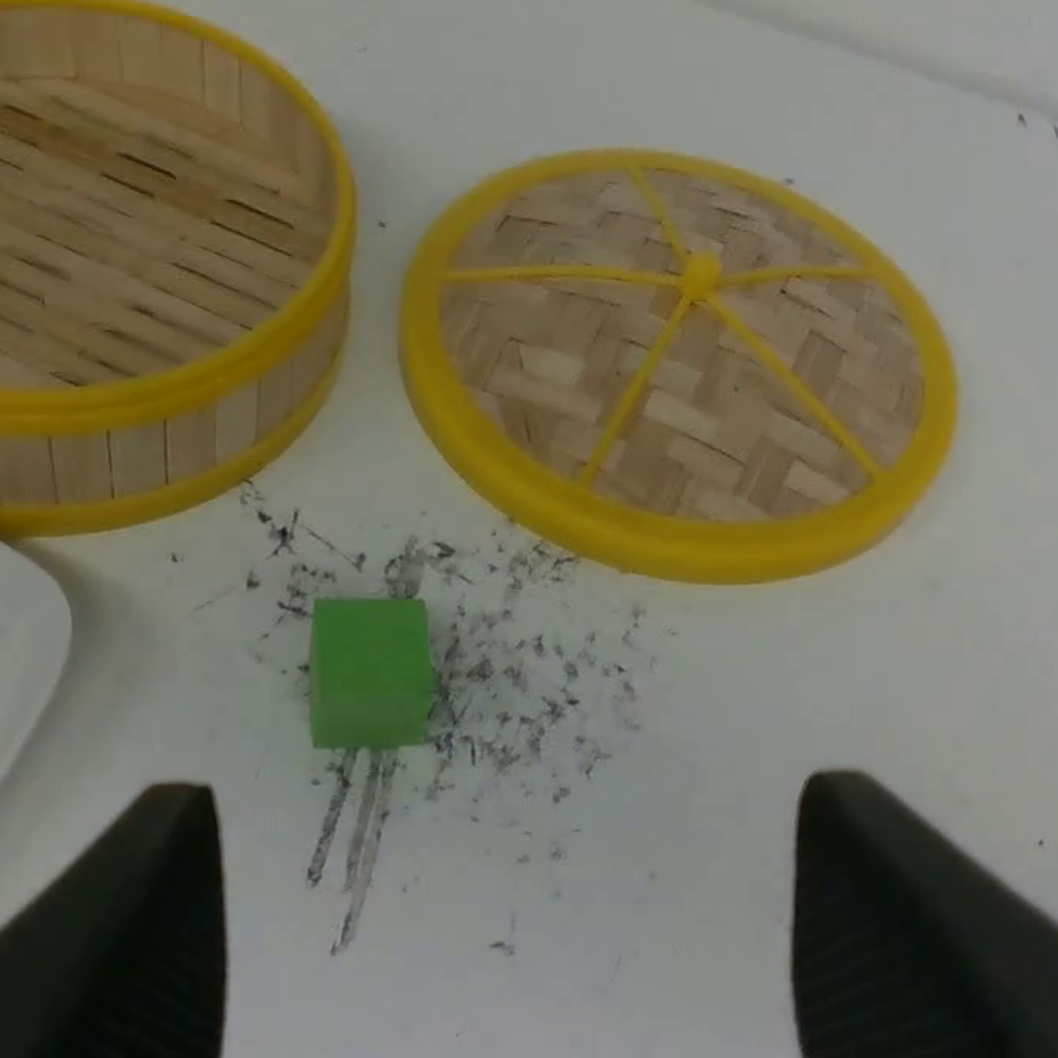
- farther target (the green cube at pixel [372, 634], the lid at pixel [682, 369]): the lid
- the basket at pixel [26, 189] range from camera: 55.0 centimeters
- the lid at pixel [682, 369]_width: 21.4 centimeters
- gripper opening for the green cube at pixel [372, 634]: 3.7 centimeters
